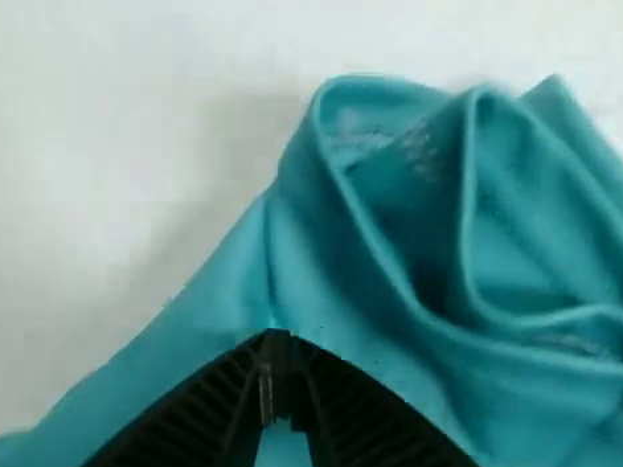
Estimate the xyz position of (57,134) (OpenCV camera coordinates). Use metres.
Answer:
(-0.070, -0.027, 0.169)

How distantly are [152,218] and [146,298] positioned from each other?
2.3cm

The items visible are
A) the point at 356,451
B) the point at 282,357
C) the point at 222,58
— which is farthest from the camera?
the point at 222,58

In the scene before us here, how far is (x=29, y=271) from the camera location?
0.569 ft

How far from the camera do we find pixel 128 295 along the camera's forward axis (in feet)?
0.565

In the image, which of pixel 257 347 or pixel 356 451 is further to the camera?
pixel 257 347

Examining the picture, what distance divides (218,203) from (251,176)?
0.039ft

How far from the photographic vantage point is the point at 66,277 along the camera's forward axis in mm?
173

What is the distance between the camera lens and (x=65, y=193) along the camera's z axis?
0.559 ft

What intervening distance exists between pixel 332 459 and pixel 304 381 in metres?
0.022

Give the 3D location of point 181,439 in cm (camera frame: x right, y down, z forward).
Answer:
(-2.1, 3.3, 9.5)

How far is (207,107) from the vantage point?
165 mm

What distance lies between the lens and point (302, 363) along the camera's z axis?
0.116 m

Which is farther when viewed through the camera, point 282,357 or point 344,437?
point 282,357

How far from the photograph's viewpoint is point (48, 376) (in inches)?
6.92

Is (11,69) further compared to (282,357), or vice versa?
(11,69)

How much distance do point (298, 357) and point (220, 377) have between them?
16 mm

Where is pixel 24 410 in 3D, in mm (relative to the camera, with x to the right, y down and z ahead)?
(-85, 52, 176)

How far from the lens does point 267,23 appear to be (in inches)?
6.39

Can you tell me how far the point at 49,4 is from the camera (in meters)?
0.166

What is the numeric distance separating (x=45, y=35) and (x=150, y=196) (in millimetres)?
51

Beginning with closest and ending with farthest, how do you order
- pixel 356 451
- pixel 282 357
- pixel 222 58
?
pixel 356 451 → pixel 282 357 → pixel 222 58

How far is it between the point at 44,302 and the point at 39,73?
64mm
